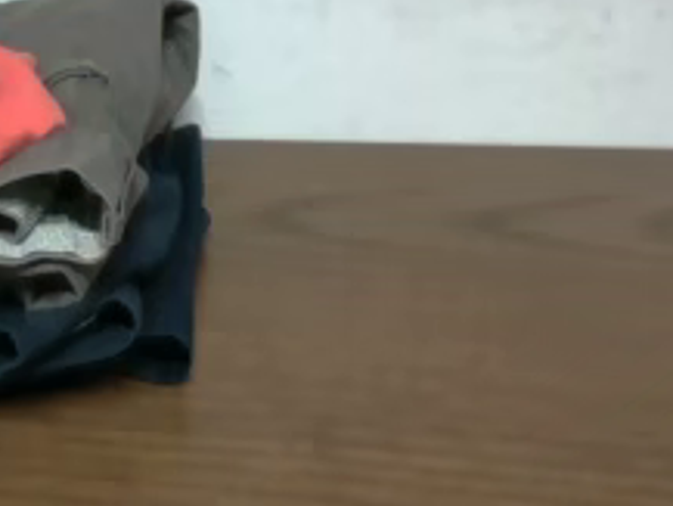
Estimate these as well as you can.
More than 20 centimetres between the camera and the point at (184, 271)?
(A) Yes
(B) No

(A)

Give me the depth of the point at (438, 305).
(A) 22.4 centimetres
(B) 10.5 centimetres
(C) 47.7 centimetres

(C)

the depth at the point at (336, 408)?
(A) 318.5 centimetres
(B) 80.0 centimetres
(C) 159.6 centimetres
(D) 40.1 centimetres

(D)

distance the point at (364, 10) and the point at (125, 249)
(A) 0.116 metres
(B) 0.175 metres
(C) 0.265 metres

(C)

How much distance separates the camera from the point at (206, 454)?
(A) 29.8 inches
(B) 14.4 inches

(B)

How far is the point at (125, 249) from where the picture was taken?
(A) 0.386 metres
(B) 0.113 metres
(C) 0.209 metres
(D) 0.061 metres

(A)

